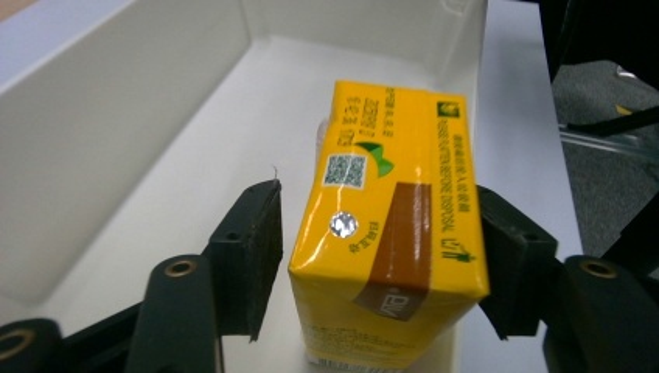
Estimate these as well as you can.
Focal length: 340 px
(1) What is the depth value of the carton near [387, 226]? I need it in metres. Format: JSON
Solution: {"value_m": 0.085}
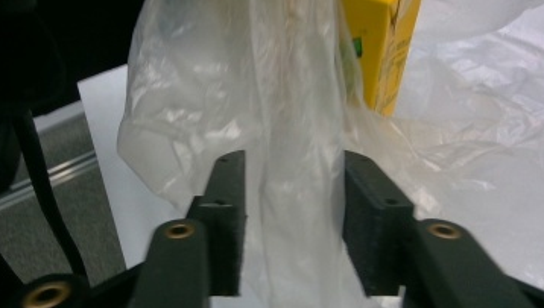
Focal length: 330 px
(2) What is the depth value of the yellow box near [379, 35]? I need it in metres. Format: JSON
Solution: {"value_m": 0.153}
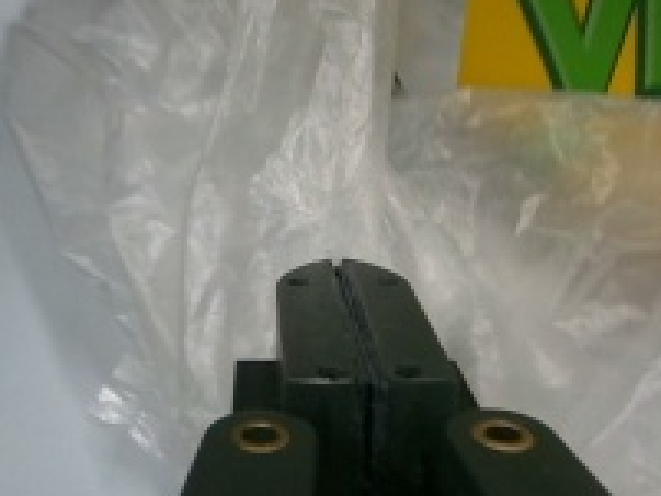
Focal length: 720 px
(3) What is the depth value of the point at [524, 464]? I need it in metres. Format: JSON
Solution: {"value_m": 0.067}
